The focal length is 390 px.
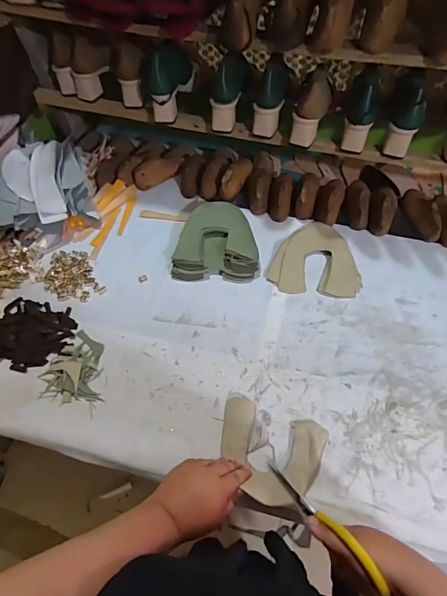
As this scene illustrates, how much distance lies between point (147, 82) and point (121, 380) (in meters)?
0.676

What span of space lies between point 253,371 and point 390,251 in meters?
0.384

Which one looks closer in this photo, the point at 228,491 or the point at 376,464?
the point at 228,491

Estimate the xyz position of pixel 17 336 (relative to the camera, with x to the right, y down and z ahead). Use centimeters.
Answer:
(-37.7, 7.0, 70.9)

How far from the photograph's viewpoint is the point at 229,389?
659 mm

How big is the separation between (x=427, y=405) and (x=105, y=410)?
526 mm

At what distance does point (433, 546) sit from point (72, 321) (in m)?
0.680

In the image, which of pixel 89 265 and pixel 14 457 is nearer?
pixel 89 265

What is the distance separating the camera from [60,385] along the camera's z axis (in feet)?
2.203

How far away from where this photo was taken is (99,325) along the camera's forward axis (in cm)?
73.8

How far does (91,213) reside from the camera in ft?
2.810

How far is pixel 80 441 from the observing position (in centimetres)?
61.7

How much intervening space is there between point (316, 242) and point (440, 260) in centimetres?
25.0

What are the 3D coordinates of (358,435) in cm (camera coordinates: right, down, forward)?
(21.1, 21.5, 60.8)

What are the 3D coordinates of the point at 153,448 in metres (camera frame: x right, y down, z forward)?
(-0.109, 0.236, 0.607)

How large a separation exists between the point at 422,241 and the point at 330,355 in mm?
335

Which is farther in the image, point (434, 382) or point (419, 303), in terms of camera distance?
point (419, 303)

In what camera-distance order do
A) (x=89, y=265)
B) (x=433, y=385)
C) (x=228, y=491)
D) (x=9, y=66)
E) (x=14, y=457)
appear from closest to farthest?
(x=228, y=491) < (x=433, y=385) < (x=89, y=265) < (x=9, y=66) < (x=14, y=457)

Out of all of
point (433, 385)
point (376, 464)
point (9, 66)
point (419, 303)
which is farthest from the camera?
point (9, 66)

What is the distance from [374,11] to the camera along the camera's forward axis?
2.046 feet

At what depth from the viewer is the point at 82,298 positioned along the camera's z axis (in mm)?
774

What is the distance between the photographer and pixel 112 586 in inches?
11.07

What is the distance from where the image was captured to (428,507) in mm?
550
